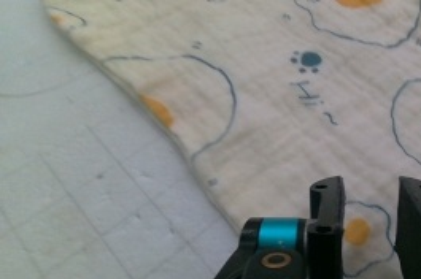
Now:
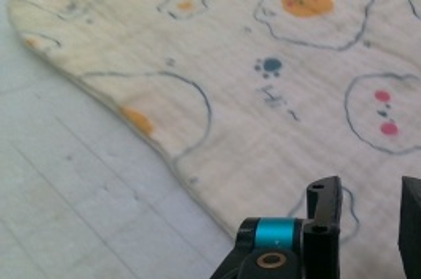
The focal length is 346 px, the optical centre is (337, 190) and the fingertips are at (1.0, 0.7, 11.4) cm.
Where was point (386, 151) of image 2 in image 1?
out of view
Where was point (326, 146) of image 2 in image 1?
[365, 157]
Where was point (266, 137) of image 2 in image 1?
[296, 139]
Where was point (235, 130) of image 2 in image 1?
[262, 128]
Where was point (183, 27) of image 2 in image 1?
[215, 10]
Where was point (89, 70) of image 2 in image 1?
[112, 54]
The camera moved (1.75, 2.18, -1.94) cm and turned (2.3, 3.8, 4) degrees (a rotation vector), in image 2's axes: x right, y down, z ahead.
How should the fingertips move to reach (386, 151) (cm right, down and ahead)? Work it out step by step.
In image 1: out of view, so can't triangulate
Depth ~ 16.1 cm
Right of the camera = (x - centre x) * depth / focal length = (386 - 337) * 16.1 / 346 = 2.3 cm
Down from the camera = (y - centre y) * depth / focal length = (151 - 190) * 16.1 / 346 = -1.8 cm
From the fingertips = (right, down, depth) - fingertips = (2.3, -1.8, 16.1) - (1.0, 0.7, 11.4) = (1.3, -2.5, 4.7) cm
Would the fingertips close on that exact spot? no
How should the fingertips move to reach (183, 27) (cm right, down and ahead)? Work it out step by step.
In image 1: (215, 10)
Lens distortion: small
Without the rotation = (215, 10) rotated by (-2.3, -3.8, -4) degrees = (179, 32)
Disparity in y = 32 - 27 = 5 px, too small to triangulate
Depth ~ 20.2 cm
Right of the camera = (x - centre x) * depth / focal length = (183 - 337) * 20.2 / 346 = -9.0 cm
Down from the camera = (y - centre y) * depth / focal length = (27 - 190) * 20.2 / 346 = -9.5 cm
From the fingertips = (right, down, depth) - fingertips = (-9.0, -9.5, 20.2) - (1.0, 0.7, 11.4) = (-10.0, -10.2, 8.8) cm
Would the fingertips close on that exact spot? no
